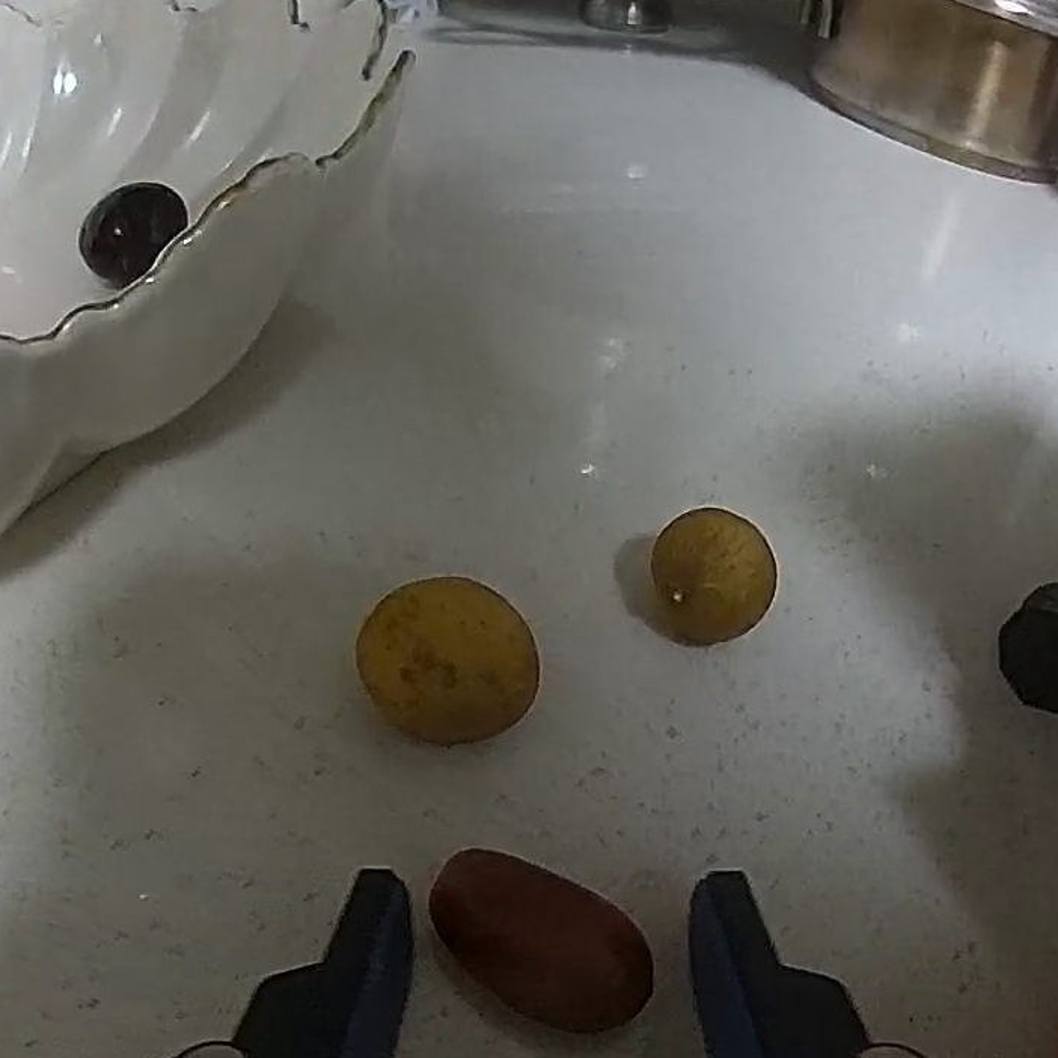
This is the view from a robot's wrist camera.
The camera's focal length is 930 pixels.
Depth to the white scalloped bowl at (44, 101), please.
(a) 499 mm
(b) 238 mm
(b)
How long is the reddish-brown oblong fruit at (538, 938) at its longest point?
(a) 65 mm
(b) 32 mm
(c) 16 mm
(b)
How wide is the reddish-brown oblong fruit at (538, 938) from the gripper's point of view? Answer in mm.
18 mm
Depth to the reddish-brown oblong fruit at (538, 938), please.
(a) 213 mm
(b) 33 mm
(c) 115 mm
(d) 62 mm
(c)
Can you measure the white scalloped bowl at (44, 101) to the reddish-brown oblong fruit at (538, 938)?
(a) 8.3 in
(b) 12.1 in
(b)
